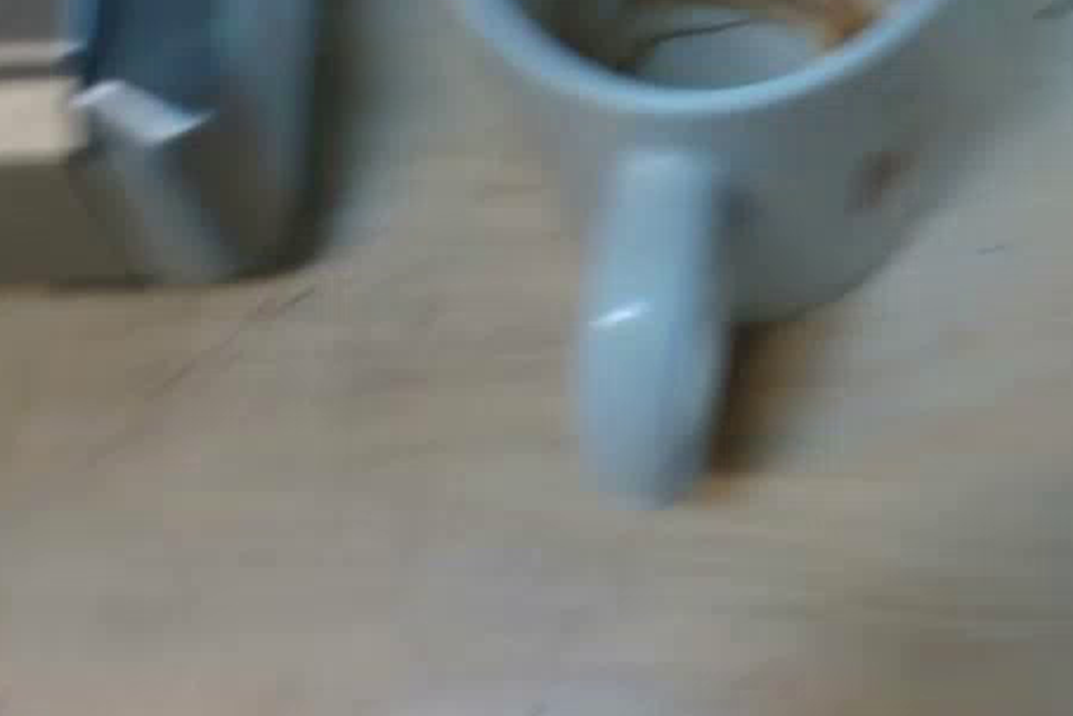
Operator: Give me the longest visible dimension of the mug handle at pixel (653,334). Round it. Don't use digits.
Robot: six centimetres
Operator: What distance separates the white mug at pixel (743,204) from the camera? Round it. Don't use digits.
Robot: twenty-three centimetres
